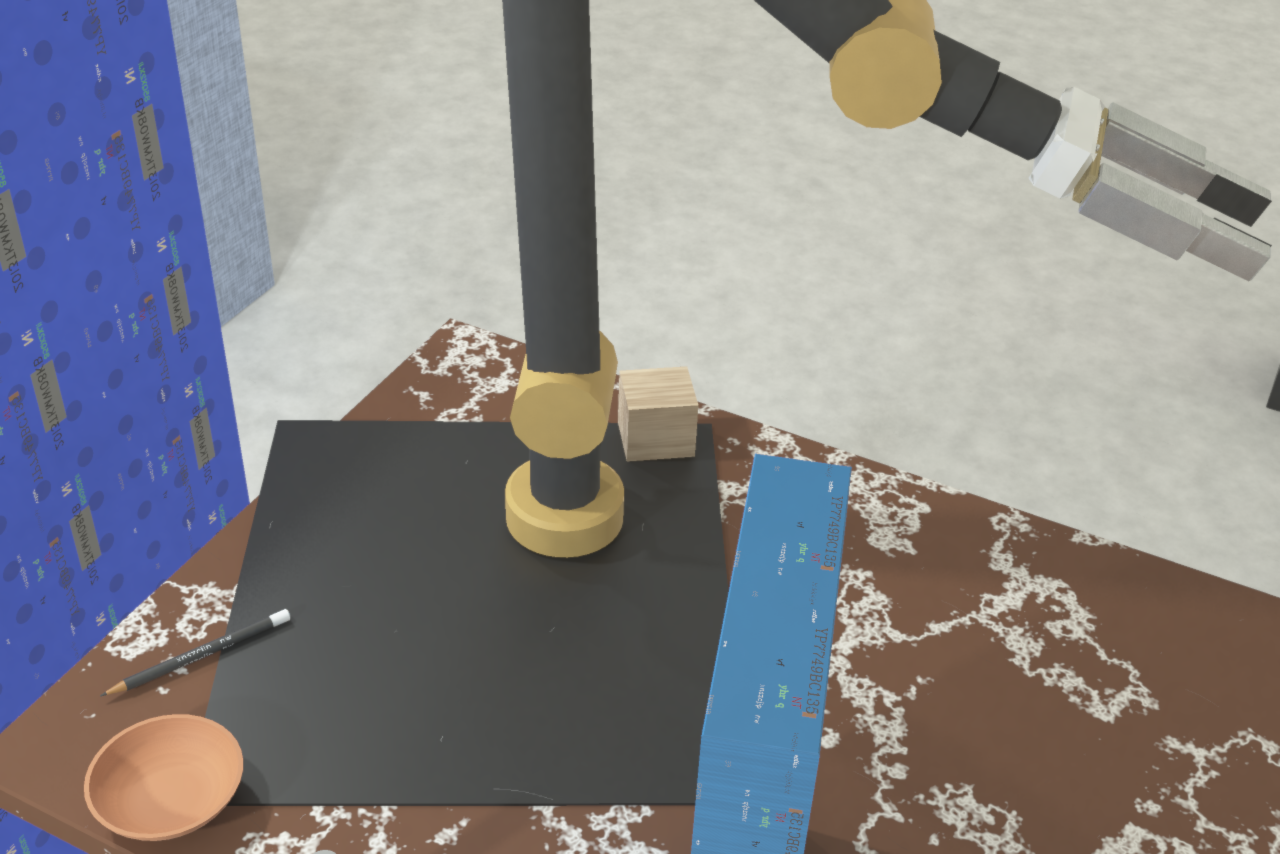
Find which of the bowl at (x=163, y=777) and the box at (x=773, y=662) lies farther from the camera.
That's the bowl.
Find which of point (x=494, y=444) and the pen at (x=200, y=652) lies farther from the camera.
That's point (x=494, y=444).
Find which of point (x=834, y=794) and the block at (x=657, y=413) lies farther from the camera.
That's the block at (x=657, y=413).
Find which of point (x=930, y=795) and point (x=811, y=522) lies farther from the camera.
That's point (x=930, y=795).
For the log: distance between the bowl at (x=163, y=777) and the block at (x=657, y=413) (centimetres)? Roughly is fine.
It comes to 47 centimetres.
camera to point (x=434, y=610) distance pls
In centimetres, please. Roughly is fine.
Somewhere near 116 centimetres.
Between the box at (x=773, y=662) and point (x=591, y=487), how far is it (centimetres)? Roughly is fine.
Estimated: 49 centimetres.
